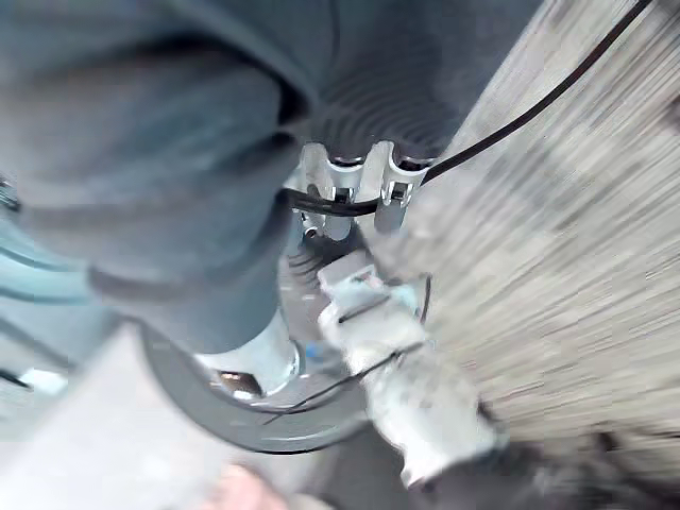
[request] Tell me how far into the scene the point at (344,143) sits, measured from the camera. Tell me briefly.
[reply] Roughly 83 mm from the viewpoint.
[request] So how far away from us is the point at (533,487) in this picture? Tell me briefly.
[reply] Roughly 200 mm from the viewpoint.
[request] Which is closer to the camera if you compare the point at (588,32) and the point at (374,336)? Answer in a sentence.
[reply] The closer one is the point at (374,336).
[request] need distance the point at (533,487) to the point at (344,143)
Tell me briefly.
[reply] Close to 242 mm.
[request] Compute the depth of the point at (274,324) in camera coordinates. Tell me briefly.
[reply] Roughly 144 mm from the viewpoint.
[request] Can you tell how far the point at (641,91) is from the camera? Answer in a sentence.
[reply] I'd estimate 423 mm.
